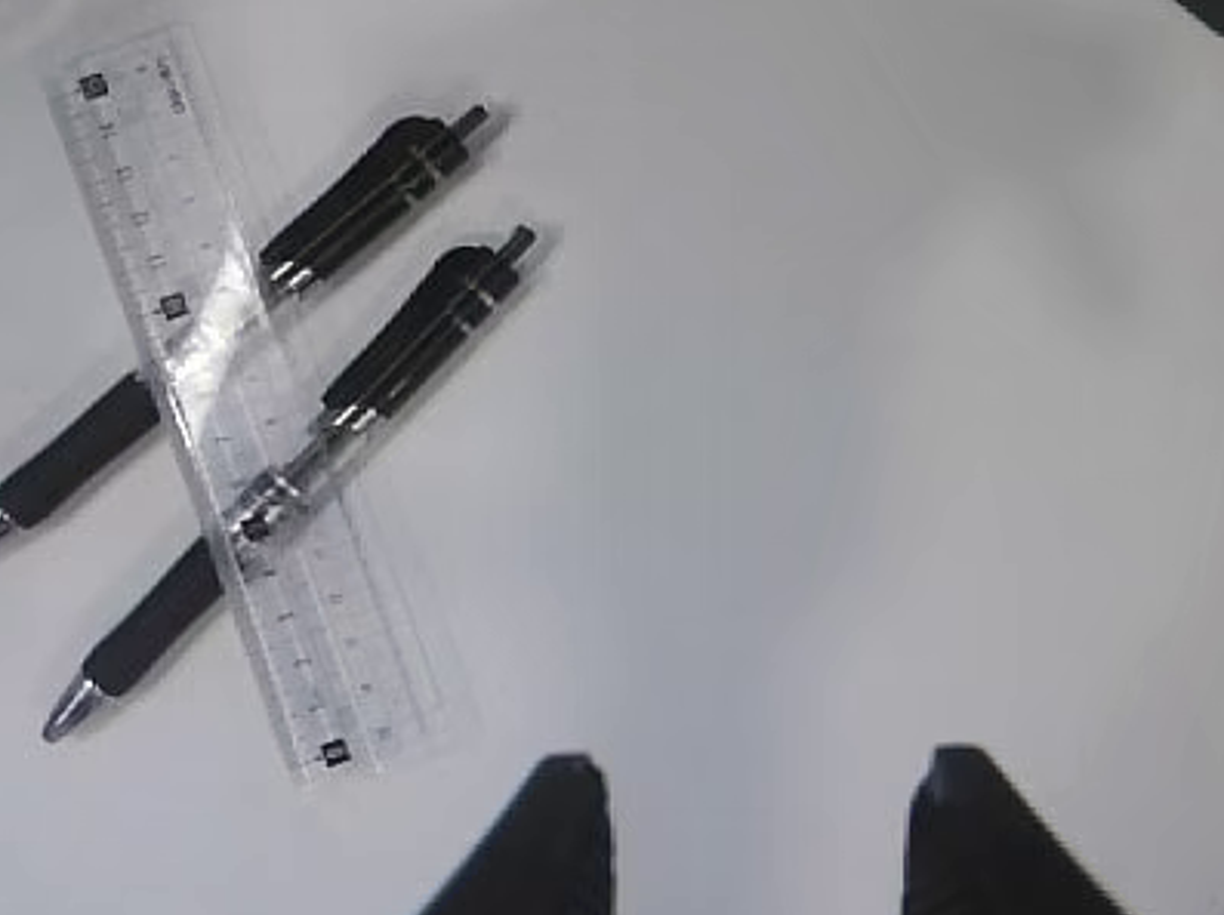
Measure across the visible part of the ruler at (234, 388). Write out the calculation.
Real size ~ 17.0 cm
Edge pixels: (105, 49), (379, 766)
Size in pixels = sqrt((379 - 105)**2 + (766 - 49)**2) = 768 px
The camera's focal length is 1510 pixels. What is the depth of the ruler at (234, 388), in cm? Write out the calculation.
Distance from the camera = focal length * real size / size in pixels = 1510 * 17.0 / 768 = 33.4 cm
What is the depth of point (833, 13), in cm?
34.4
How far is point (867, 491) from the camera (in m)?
0.336
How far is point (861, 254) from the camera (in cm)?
34.0
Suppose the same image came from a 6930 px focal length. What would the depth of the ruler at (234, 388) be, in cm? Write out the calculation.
Distance from the camera = focal length * real size / size in pixels = 6930 * 17.0 / 768 = 153.4 cm
